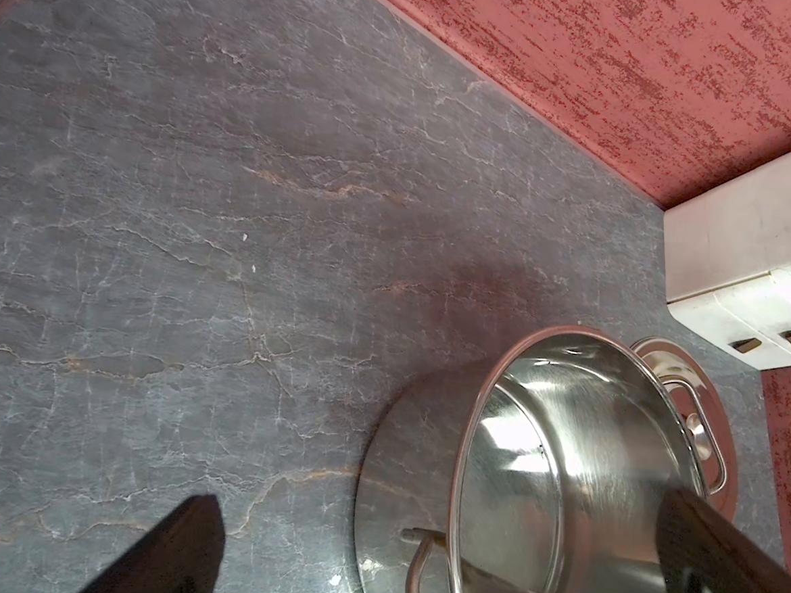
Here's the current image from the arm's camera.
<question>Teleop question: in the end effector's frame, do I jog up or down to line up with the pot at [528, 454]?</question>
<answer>down</answer>
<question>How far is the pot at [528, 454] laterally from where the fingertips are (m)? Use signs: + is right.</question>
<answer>+0.097</answer>
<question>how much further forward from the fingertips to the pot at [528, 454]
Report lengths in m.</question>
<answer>0.291</answer>
